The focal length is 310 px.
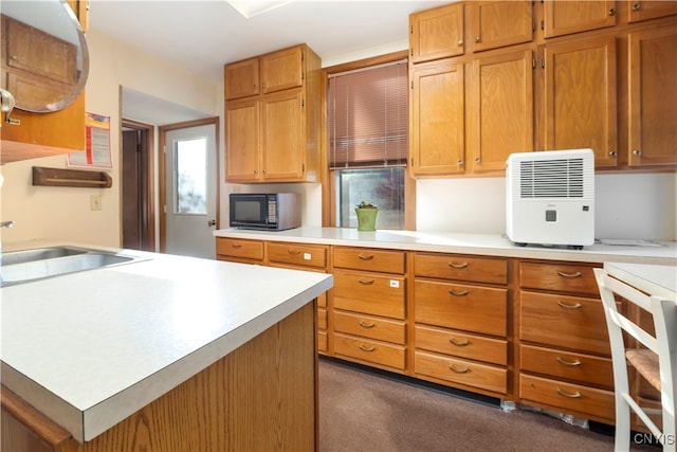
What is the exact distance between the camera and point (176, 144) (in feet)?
11.7

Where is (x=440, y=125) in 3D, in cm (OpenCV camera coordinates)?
(67, -66, 204)

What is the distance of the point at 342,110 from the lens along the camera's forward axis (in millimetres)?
2674

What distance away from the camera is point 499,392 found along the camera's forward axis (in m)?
1.67

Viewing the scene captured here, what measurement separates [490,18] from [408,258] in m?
1.54

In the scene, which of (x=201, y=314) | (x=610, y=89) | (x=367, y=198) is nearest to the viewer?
(x=201, y=314)

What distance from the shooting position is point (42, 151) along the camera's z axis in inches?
42.1

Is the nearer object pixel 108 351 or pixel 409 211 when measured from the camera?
pixel 108 351

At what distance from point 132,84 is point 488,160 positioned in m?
2.76

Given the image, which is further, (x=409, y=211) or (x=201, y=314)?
(x=409, y=211)

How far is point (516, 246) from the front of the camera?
167cm

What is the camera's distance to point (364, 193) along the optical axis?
2.69 metres

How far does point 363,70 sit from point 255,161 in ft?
3.92

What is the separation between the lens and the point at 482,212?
2221 mm

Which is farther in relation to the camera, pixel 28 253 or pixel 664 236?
pixel 664 236

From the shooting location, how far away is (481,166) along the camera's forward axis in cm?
193

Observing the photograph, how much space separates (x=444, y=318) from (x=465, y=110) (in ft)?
4.22

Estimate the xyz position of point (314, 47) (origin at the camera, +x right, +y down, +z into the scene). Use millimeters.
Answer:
(-195, -1462, 2541)

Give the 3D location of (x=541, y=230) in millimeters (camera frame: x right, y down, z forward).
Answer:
(1033, 22, 1584)

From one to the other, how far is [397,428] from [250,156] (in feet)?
7.47

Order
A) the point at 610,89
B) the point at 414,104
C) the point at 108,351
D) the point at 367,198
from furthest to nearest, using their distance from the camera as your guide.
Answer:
the point at 367,198
the point at 414,104
the point at 610,89
the point at 108,351

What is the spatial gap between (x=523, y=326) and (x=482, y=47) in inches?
64.8

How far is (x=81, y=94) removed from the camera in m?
0.99
